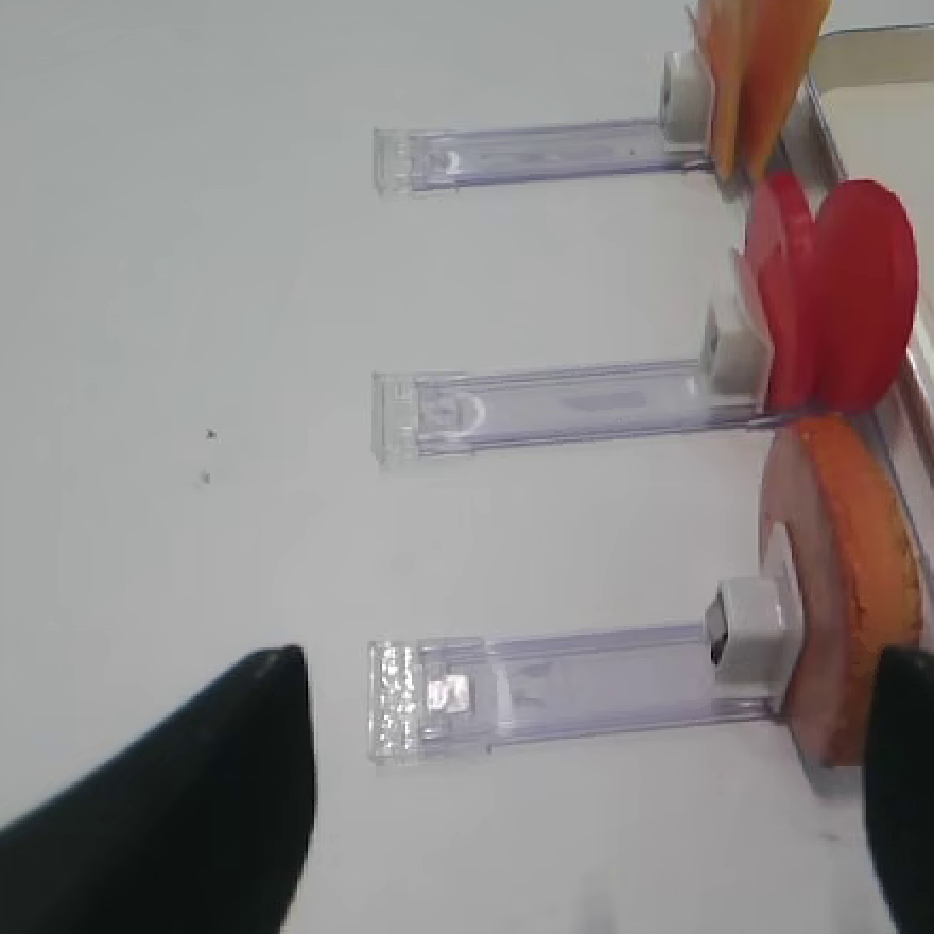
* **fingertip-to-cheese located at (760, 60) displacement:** Right 7.5 centimetres, up 6.2 centimetres, forward 34.8 centimetres
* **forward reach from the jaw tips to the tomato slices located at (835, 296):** 24.1 centimetres
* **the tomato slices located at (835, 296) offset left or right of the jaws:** Right 8.7 centimetres
